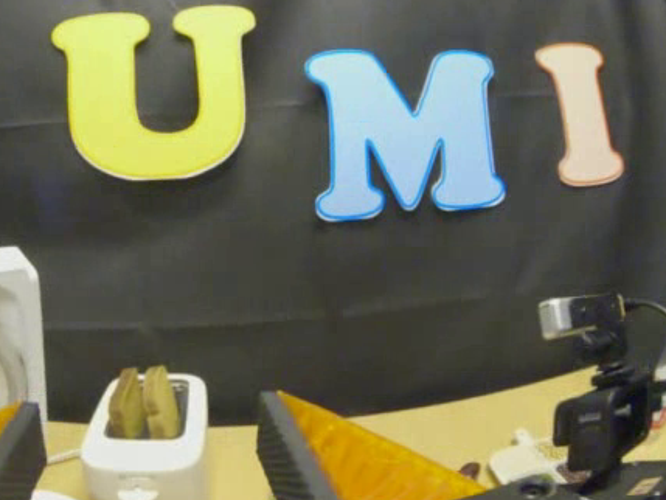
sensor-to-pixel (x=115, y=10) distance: 0.73 m.
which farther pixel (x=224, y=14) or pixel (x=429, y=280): Pixel (x=429, y=280).
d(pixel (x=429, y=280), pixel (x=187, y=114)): 0.55 m.
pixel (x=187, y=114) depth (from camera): 0.79 m.
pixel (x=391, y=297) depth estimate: 0.89 m.
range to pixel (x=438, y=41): 0.84 m.
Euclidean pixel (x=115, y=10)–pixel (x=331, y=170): 0.51 m.
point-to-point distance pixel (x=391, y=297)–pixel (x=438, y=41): 0.53 m.
